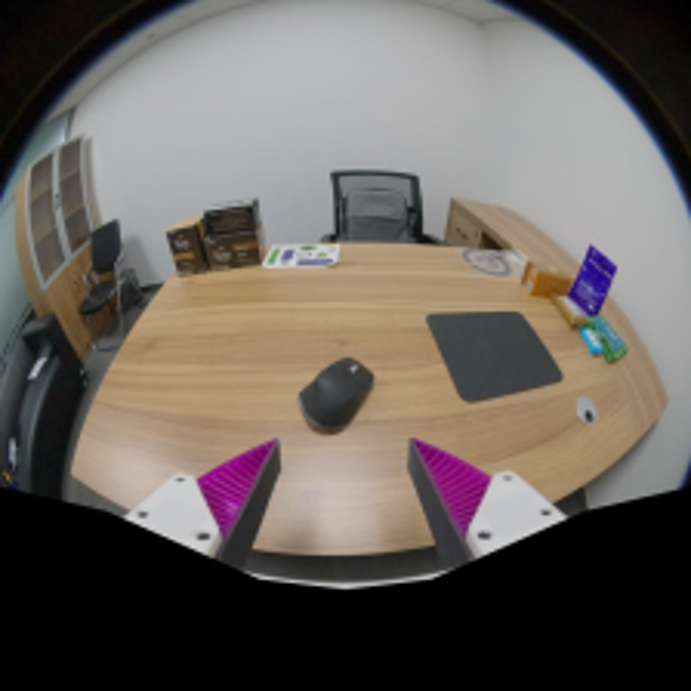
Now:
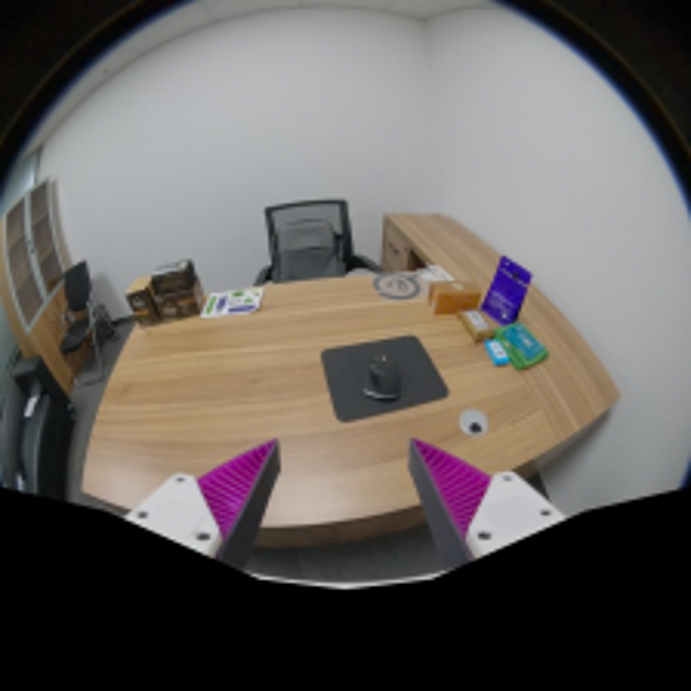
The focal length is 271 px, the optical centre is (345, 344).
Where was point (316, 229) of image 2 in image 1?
[388, 199]
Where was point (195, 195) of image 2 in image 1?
[247, 160]
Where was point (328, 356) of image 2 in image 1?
[435, 322]
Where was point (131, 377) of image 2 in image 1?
[160, 330]
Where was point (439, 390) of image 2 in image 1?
[554, 373]
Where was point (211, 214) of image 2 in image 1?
[262, 181]
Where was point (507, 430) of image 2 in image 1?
[609, 421]
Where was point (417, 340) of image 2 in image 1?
[523, 318]
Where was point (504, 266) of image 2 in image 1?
[591, 256]
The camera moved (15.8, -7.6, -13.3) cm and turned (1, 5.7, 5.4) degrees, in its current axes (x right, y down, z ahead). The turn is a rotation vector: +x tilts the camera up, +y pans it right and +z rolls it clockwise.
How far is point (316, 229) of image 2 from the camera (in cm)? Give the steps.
In image 1: (388, 199)
Lens distortion: too large to triangulate
Depth: about 119.0 cm
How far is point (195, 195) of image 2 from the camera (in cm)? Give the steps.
In image 1: (247, 160)
Lens distortion: too large to triangulate
Depth: about 146.9 cm
